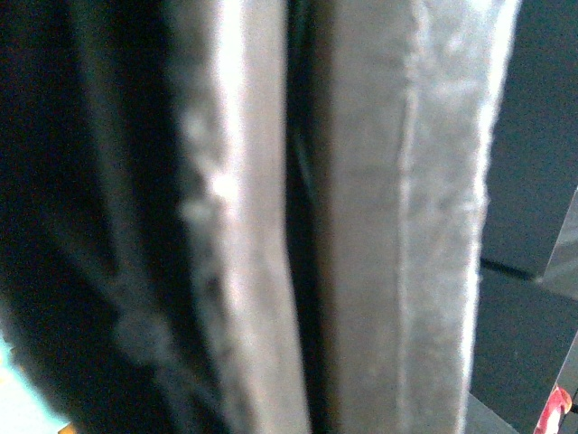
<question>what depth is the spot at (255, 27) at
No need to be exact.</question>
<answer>Somewhere near 0.06m.</answer>
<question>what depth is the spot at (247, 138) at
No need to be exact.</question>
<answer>Somewhere near 0.06m.</answer>
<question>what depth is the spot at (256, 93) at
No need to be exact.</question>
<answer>Somewhere near 0.06m.</answer>
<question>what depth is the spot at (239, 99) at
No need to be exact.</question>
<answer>Somewhere near 0.06m.</answer>
